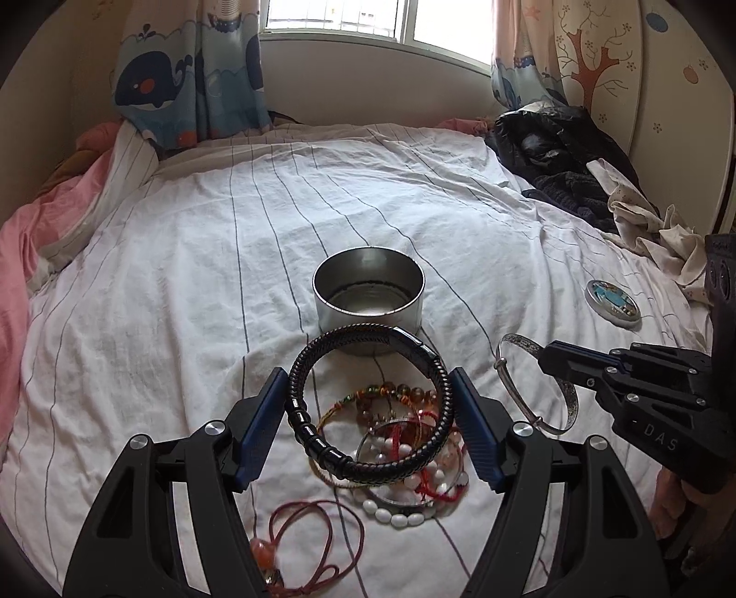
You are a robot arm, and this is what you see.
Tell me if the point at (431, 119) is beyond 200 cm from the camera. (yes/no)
no
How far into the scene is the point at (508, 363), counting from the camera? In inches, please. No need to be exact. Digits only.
9
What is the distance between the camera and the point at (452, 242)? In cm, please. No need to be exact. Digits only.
37
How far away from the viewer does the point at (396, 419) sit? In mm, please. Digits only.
180
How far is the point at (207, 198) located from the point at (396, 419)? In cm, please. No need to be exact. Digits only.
54
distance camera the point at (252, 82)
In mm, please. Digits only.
657
